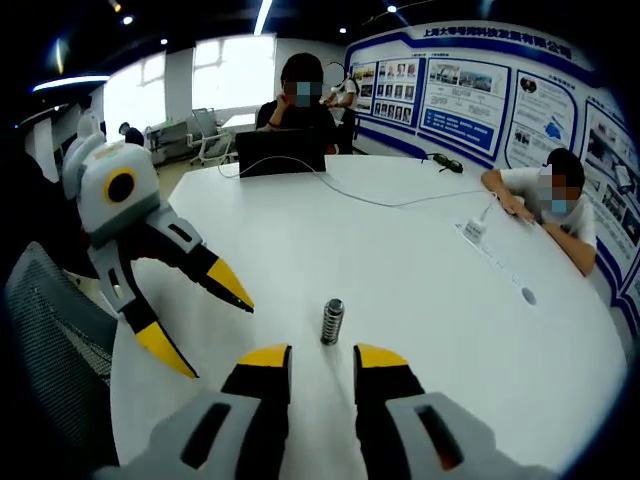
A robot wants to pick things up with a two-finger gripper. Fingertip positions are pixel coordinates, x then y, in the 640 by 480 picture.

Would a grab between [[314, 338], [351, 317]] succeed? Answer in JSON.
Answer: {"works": true}

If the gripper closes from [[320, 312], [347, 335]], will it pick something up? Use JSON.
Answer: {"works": true}

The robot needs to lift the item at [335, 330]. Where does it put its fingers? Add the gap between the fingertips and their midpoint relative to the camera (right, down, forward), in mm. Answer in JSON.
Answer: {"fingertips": [[309, 320], [353, 329]], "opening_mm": 38, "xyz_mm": [7, 65, 168]}

